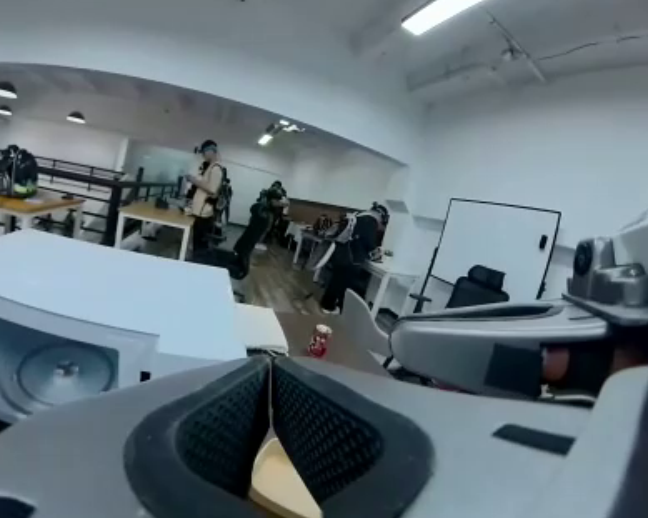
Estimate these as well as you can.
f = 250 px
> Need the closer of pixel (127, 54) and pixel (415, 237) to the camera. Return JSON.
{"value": "pixel (127, 54)"}
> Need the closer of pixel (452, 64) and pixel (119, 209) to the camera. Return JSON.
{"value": "pixel (119, 209)"}
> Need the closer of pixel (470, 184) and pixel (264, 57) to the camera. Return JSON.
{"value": "pixel (264, 57)"}
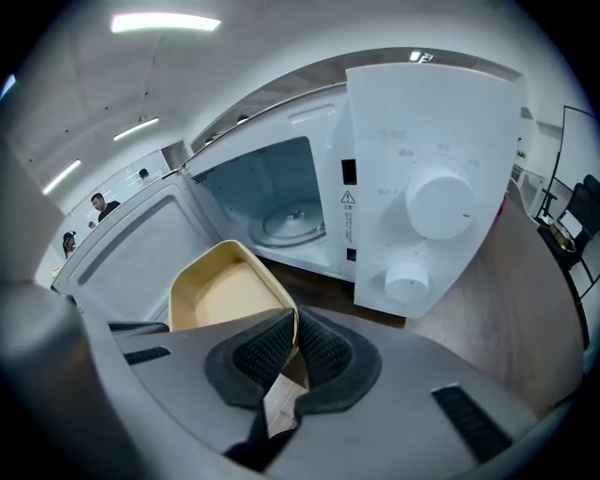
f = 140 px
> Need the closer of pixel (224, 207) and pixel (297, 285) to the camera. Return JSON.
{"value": "pixel (297, 285)"}
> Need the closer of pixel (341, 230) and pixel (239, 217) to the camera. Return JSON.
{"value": "pixel (341, 230)"}
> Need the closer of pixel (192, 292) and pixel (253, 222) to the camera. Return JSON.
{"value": "pixel (192, 292)"}
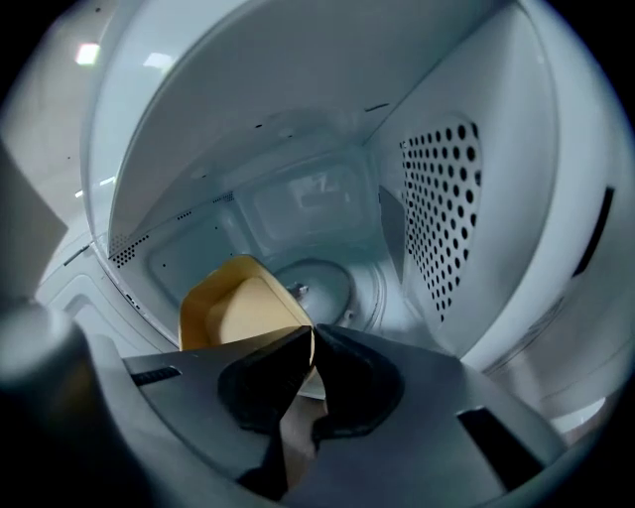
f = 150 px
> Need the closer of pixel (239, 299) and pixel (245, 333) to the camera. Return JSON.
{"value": "pixel (245, 333)"}
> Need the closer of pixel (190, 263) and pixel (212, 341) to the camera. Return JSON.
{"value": "pixel (212, 341)"}
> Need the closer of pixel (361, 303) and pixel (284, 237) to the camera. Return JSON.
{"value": "pixel (361, 303)"}
